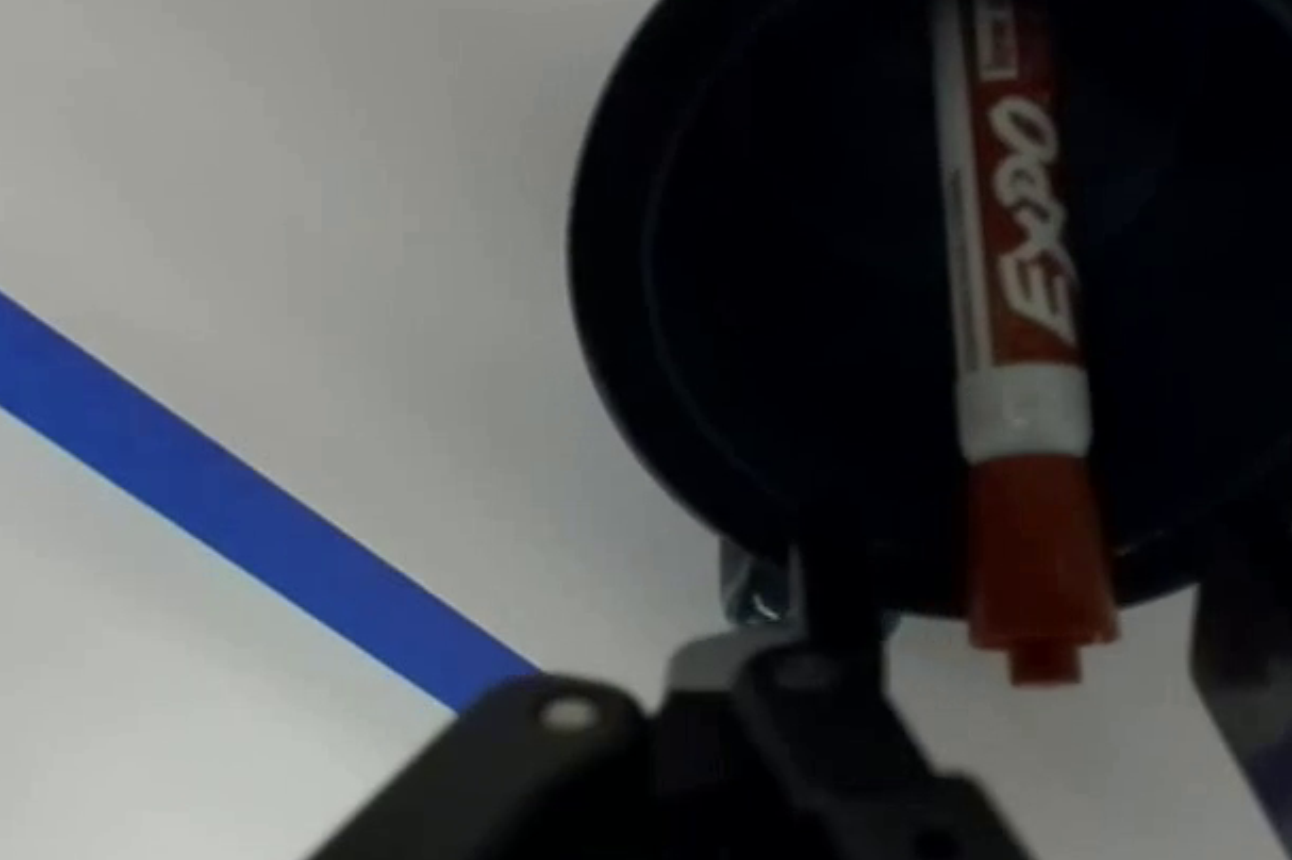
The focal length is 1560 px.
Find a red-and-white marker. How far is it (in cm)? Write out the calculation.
Pixel: (1037, 554)
Endpoints: (954, 316), (1076, 302)
Size in the image = sqrt((1076 - 954)^2 + (316 - 302)^2) = 123 px
True size ≈ 1.5 cm
Distance = focal length * true size / size in the image = 1560 * 1.5 / 123 = 19.0 cm
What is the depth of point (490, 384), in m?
0.302
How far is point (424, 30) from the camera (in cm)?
26.3
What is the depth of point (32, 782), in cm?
37.0
